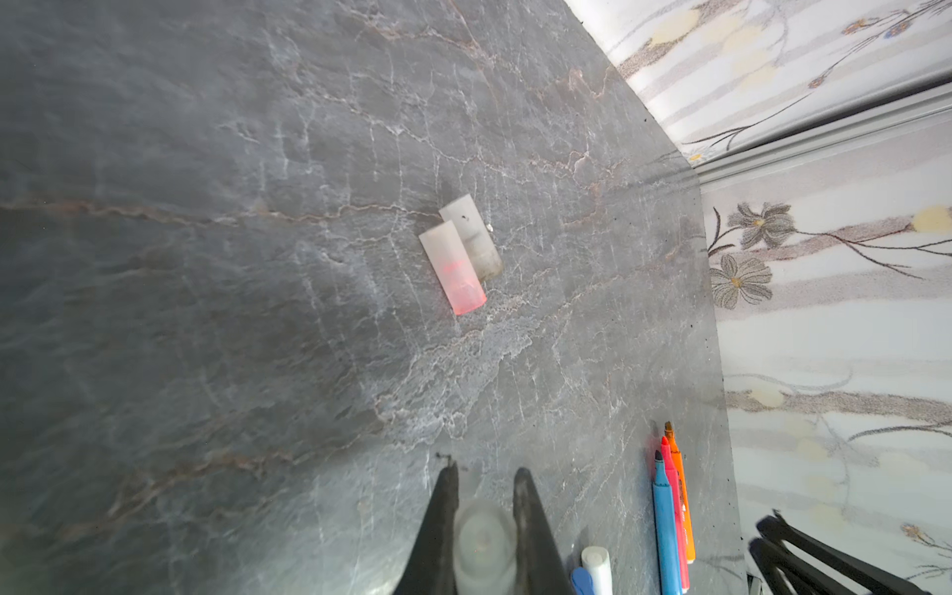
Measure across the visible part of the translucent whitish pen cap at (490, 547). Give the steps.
Real size ≈ 1.2 cm
Edges: (454, 547), (515, 547)
Size in the image = 515 - 454 = 61 px
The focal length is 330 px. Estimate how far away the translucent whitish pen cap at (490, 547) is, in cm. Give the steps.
Distance = focal length * real size / size in the image = 330 * 1.2 / 61 = 6.5 cm
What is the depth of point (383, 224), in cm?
12.6
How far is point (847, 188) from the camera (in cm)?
54.4
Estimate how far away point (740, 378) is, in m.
0.635
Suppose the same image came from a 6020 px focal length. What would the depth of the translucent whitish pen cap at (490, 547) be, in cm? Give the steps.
Distance = focal length * real size / size in the image = 6020 * 1.2 / 61 = 118.4 cm
